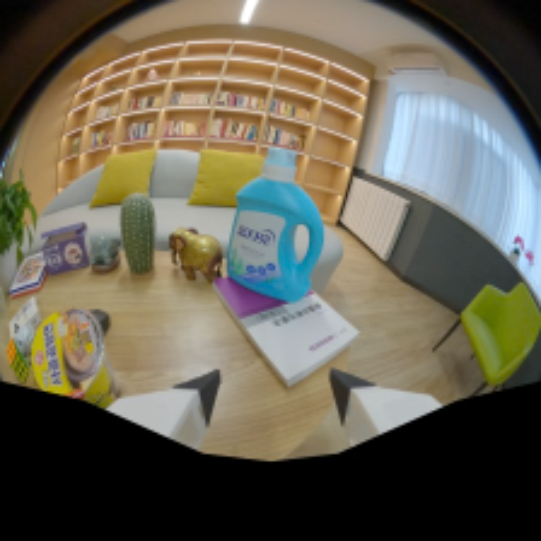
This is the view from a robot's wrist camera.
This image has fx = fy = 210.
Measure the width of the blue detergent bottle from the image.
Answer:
158mm
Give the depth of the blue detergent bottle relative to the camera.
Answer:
389mm
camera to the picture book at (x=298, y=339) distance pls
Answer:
347mm
